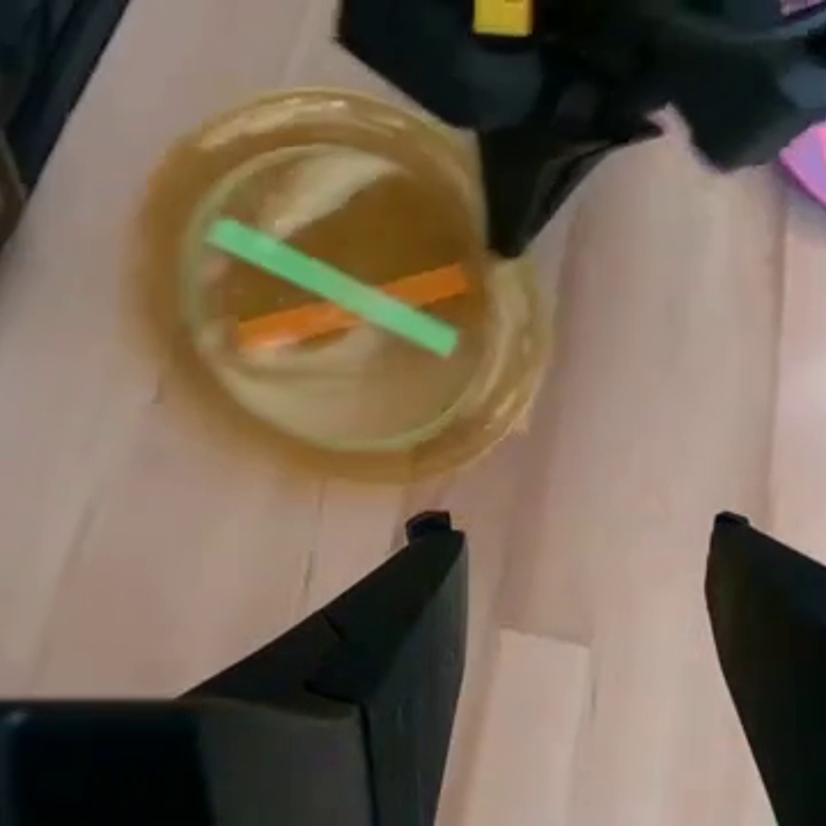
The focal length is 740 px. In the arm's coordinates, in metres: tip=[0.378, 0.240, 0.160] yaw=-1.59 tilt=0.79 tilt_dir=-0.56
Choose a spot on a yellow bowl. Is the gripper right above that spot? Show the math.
Yellow bowl: pixel (494, 260)
Where the gripper would land: (322, 601)
Offset right in the image: about 0.061 m
Offset up in the image: about 0.147 m
Image right, in the arm's axes = (cos(yaw), sin(yaw)) = (cos(-1.59), sin(-1.59)) = (-0.019, -1.000)
Image up, in the arm's axes = (-sin(yaw), cos(yaw)) = (1.000, -0.019)
Move = offset right * image right + offset up * image up = 0.061 * (-0.019, -1.000) + 0.147 * (1.000, -0.019) = (0.146, -0.064) m
Target = tip + move = (0.378, 0.240) + (0.146, -0.064) = (0.524, 0.176) m
Length of the move = sqrt(0.146^2 + (-0.064)^2) = 0.159 m
Lined up (within 0.02 m)? 0.159 >= 0.02, so no
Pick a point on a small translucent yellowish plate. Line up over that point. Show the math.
Small translucent yellowish plate: pixel (331, 395)
Where the gripper would land: (322, 601)
Offset right in the image: about -0.003 m
Offset up in the image: about 0.075 m
Image right, in the arm's axes = (cos(yaw), sin(yaw)) = (cos(-1.59), sin(-1.59)) = (-0.019, -1.000)
Image up, in the arm's axes = (-sin(yaw), cos(yaw)) = (1.000, -0.019)
Move = offset right * image right + offset up * image up = -0.003 * (-0.019, -1.000) + 0.075 * (1.000, -0.019) = (0.075, 0.002) m
Target = tip + move = (0.378, 0.240) + (0.075, 0.002) = (0.453, 0.242) m
Length of the move = sqrt(0.075^2 + 0.002^2) = 0.075 m
Already lined up (within 0.02 m)? 0.075 >= 0.02, so no
